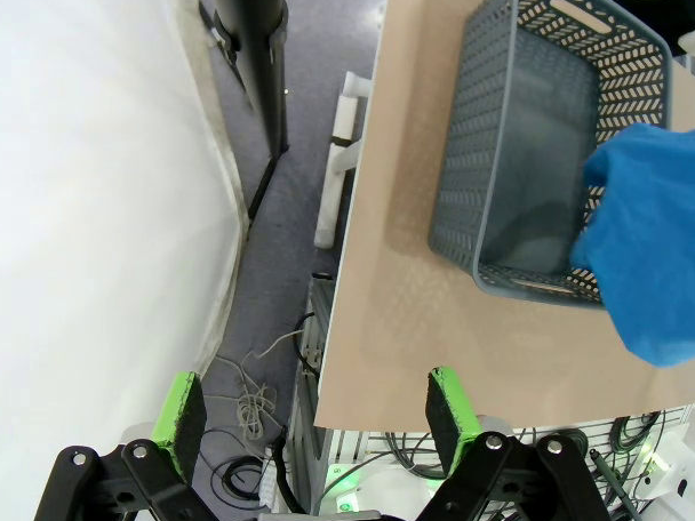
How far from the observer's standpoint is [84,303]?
37.5 cm

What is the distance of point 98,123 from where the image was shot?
1.382 ft

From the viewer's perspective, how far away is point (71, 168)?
353 millimetres

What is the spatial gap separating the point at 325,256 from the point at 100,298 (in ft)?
3.10

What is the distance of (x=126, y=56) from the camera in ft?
1.83

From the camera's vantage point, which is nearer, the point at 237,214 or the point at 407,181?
the point at 407,181

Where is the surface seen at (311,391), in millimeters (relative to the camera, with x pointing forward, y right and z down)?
(1009, -90, 330)

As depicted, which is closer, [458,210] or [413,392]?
[458,210]

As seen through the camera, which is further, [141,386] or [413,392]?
[141,386]

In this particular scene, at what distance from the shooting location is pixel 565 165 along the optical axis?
44.4cm

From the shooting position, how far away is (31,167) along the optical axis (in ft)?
0.93

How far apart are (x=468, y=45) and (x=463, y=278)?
0.26 m

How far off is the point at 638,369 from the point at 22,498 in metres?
0.83

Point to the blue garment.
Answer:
(655, 250)

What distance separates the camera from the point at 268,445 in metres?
1.40

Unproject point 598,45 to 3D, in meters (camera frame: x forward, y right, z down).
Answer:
(0.377, 0.297, -0.254)

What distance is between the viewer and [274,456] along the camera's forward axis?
1240mm

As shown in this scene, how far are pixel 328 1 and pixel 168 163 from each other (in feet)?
2.90
